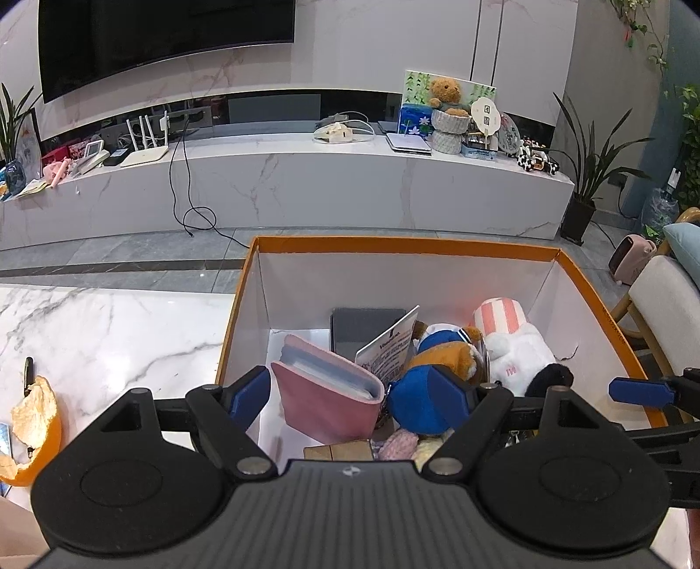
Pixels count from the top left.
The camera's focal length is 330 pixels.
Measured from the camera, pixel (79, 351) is 27.9 centimeters away.
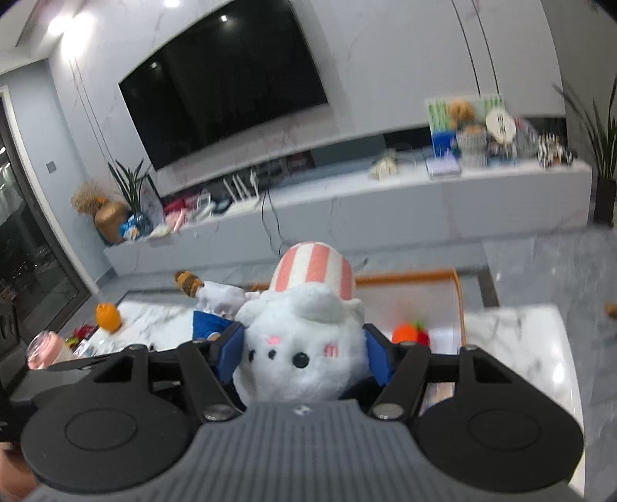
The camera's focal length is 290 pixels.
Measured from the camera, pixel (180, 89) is 125.3 centimeters away.
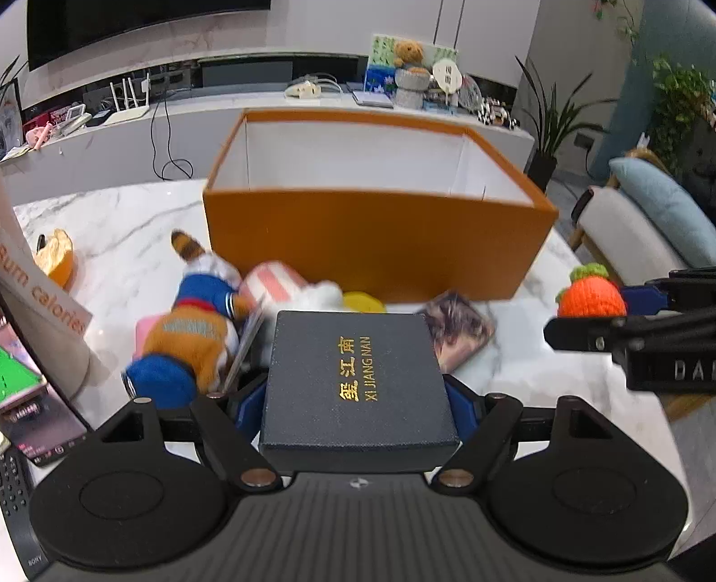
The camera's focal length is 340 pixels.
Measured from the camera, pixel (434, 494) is 5.4 centimeters away.
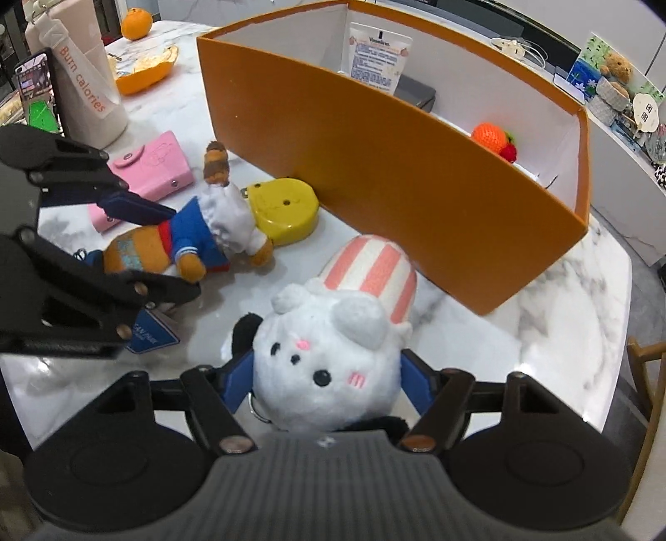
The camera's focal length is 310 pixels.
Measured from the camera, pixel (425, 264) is 21.3 centimeters away.
